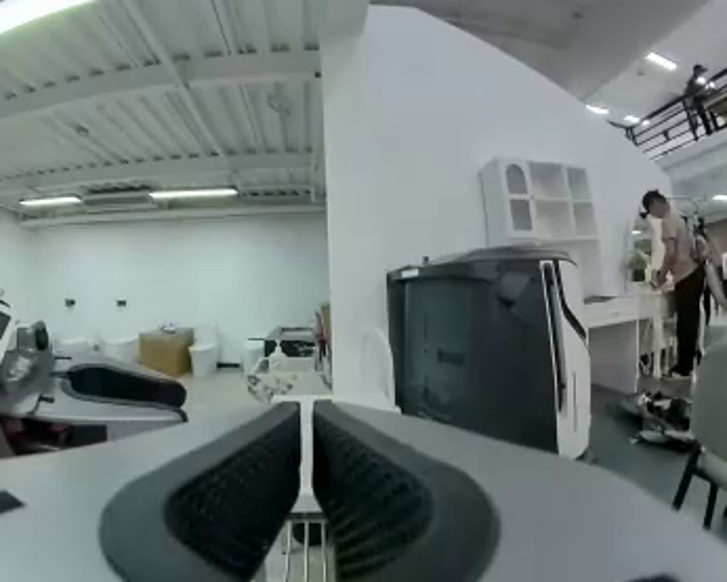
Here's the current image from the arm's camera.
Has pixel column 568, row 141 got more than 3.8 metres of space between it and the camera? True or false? false
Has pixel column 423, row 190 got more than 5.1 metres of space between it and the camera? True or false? false
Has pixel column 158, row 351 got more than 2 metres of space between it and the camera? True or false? true
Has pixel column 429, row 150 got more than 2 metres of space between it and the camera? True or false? true
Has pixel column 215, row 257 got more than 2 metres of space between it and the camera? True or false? true
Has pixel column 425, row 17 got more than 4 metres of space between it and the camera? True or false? false
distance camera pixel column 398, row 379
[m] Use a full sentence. The distance between the lens and pixel column 398, row 379 is 1.45 metres.
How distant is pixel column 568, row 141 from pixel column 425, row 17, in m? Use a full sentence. From pixel column 425, row 17 to pixel column 568, row 141 it is 1.83 metres.
